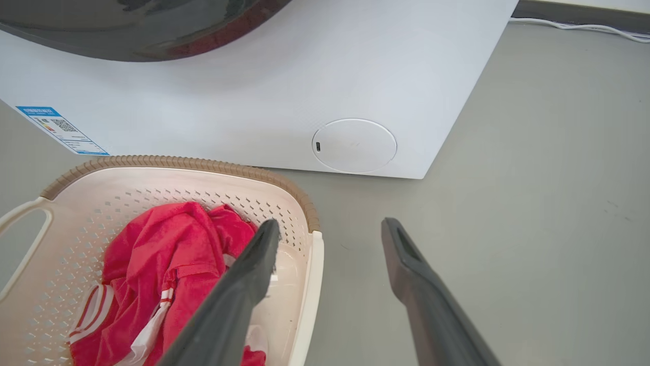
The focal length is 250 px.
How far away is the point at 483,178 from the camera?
40.0 cm

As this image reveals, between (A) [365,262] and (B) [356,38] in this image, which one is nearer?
(B) [356,38]

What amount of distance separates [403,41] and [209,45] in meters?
0.16

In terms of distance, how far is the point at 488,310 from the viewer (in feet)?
0.98

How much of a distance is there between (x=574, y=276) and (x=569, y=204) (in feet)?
0.37

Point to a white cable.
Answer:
(587,26)

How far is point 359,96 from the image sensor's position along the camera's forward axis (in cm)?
27.7

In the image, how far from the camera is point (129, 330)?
0.795 feet

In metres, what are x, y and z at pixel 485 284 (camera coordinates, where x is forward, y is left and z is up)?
(0.315, -0.212, -0.133)

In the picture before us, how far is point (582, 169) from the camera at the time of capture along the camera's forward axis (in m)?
0.39

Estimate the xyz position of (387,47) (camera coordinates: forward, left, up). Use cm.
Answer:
(23.1, -5.6, 11.9)

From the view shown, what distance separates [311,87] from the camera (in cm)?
27.4

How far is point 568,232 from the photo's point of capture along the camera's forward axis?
336 millimetres

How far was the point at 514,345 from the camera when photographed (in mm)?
274

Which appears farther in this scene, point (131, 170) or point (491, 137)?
point (491, 137)

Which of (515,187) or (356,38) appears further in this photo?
(515,187)

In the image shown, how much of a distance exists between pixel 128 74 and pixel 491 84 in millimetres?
603

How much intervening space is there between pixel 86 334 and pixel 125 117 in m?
0.26
